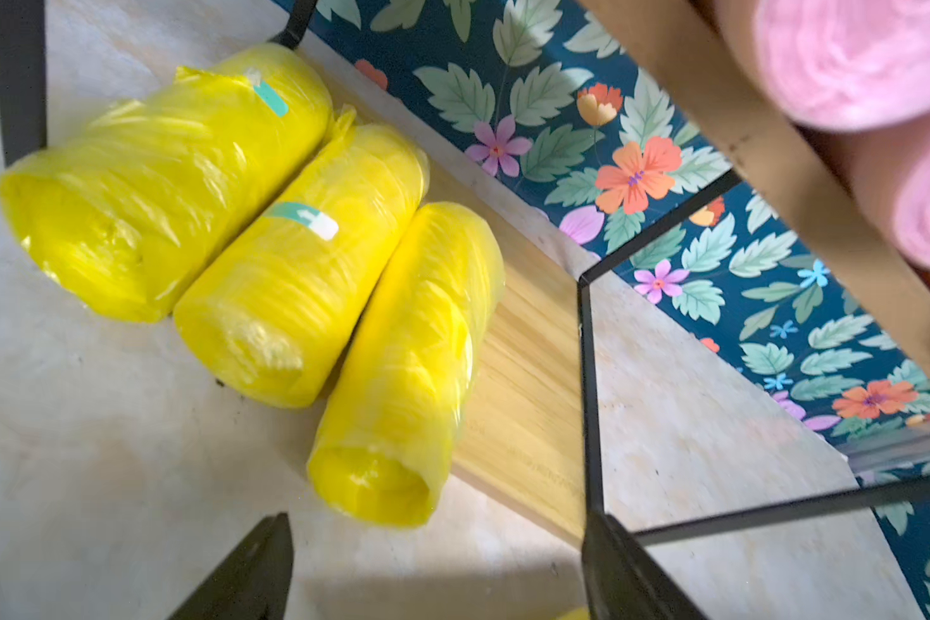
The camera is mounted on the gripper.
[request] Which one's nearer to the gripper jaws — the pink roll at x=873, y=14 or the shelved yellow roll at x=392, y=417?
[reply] the shelved yellow roll
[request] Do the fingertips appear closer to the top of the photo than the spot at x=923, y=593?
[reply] yes
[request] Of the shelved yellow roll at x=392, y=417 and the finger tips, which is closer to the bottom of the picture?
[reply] the finger tips
